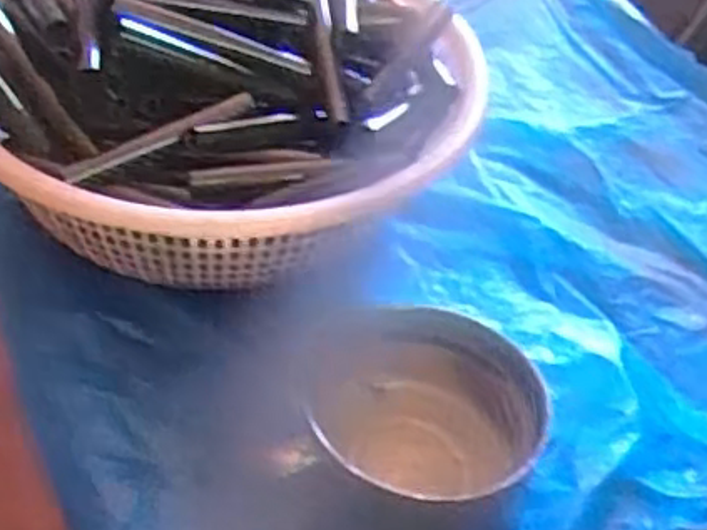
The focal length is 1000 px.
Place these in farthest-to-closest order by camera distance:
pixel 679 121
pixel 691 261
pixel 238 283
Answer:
1. pixel 679 121
2. pixel 691 261
3. pixel 238 283

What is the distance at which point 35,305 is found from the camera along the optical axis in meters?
0.71

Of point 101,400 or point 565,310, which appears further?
point 565,310

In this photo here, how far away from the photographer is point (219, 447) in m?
0.65

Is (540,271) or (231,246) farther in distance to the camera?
(540,271)

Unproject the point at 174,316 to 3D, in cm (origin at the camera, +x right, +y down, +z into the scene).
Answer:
(-12.7, 3.7, 71.0)

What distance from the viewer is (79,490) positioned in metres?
0.61

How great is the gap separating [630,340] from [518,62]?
35.0 centimetres

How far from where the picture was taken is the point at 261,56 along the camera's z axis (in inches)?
28.16

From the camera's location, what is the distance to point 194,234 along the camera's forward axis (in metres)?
0.63

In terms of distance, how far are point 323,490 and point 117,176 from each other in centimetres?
24.5

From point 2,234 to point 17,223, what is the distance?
0.64 inches

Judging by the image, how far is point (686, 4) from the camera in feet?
4.70

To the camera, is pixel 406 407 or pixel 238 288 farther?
pixel 238 288

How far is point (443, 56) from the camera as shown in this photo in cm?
77.6

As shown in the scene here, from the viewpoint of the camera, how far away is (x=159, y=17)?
2.270 feet

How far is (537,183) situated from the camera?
85.3 cm

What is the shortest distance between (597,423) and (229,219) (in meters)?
0.27

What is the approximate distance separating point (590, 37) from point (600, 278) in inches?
13.55

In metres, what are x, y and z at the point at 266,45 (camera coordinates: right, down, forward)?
(-0.063, -0.159, 0.717)

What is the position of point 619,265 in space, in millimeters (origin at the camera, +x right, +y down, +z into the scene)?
(201, -1, 784)

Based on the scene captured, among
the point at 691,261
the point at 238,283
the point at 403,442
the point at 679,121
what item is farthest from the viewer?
the point at 679,121

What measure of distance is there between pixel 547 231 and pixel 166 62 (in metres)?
0.33
